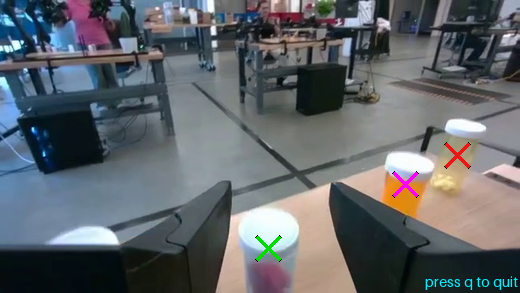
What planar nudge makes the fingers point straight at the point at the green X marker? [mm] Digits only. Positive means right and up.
-7, -17
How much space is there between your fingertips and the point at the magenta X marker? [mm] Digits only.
88
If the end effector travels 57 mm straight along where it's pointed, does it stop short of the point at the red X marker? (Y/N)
Y
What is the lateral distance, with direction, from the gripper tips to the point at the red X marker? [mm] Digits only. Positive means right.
+154
